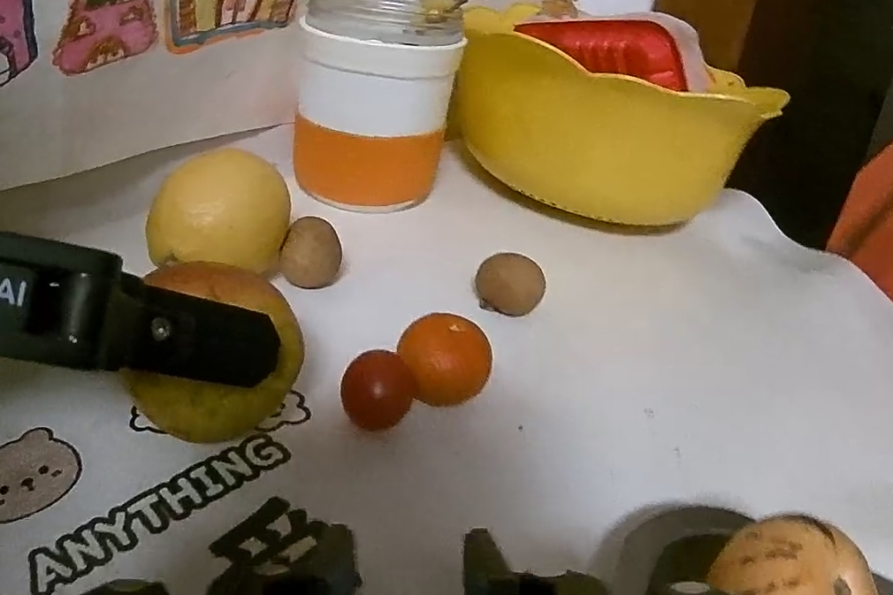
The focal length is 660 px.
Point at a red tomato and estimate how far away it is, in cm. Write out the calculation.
Location: (380, 385)
Edge pixels: (349, 418), (405, 362)
Span in the image = √((405 − 349)² + (418 − 362)²) = 79 px
Actual span ≈ 2.5 cm
Distance = focal length × actual span / span in the image = 660 × 2.5 / 79 = 20.9 cm
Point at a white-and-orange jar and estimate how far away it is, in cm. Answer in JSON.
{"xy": [380, 62], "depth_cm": 27.6}
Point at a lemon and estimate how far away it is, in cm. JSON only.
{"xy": [223, 206], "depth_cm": 22.9}
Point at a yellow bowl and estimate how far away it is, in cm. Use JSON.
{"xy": [601, 146], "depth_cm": 30.9}
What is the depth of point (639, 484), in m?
0.21
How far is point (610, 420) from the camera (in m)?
0.24
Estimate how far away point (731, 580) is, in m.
0.14
